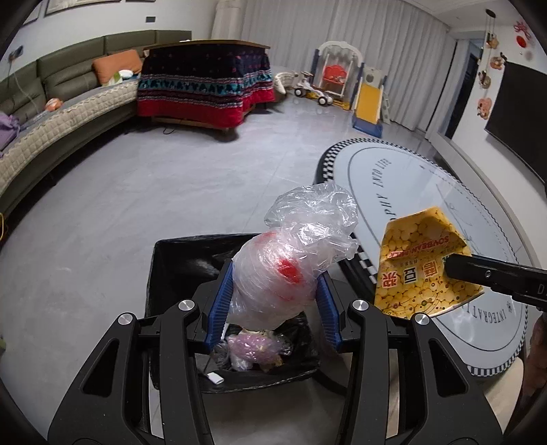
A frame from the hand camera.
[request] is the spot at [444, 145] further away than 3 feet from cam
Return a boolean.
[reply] True
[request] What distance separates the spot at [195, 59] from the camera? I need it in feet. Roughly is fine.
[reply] That's 3 feet.
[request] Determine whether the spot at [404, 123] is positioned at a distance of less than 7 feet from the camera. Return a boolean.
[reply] False
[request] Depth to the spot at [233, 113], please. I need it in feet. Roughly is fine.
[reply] I'd say 4 feet.
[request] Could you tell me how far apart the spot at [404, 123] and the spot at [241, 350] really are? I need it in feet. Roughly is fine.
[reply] Just about 14 feet.
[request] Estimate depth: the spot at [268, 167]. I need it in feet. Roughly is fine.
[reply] I'd estimate 4 feet.
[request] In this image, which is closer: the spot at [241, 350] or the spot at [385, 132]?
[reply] Pretty sure it's the spot at [241, 350].
